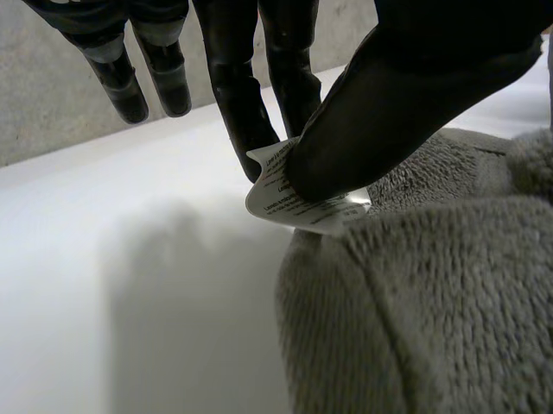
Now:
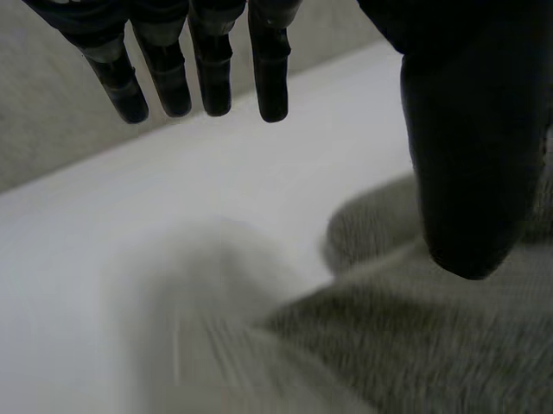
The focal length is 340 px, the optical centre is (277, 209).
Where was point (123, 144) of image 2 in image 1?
[116, 133]
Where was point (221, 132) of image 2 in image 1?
[218, 124]
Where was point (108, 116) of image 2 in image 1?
[102, 102]
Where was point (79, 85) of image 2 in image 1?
[72, 66]
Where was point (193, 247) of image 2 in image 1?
[144, 244]
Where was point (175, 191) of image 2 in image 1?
[148, 180]
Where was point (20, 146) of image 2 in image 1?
[3, 125]
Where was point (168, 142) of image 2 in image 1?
[161, 133]
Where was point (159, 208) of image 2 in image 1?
[124, 197]
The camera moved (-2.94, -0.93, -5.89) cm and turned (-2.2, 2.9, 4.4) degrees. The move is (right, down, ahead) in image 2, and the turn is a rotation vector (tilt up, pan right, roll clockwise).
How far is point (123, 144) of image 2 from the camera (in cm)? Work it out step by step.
Match in image 1: (116, 133)
Lens distortion: small
Without the rotation = (116, 133) rotated by (2.2, -2.9, -4.4) degrees = (87, 131)
Disparity in x = 87 − 123 = -36 px
Pixels from centre = 87 − 277 = -190 px
Depth = (focal length × move right − pixels from centre × move ahead) / disparity = (340 × (-2.94) − (-190) × (-5.89)) / (-36) = (-999.6 − 1119.1) / (-36) = -2118.7 / (-36) = 58.9 cm
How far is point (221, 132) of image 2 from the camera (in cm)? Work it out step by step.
Match in image 1: (218, 124)
Lens distortion: small
Without the rotation = (218, 124) rotated by (2.2, -2.9, -4.4) degrees = (192, 115)
Disparity in x = 192 − 221 = -29 px
Pixels from centre = 192 − 277 = -85 px
Depth = (focal length × move right − pixels from centre × move ahead) / disparity = (340 × (-2.94) − (-85) × (-5.89)) / (-29) = (-999.6 − 500.65) / (-29) = -1500.25 / (-29) = 51.7 cm
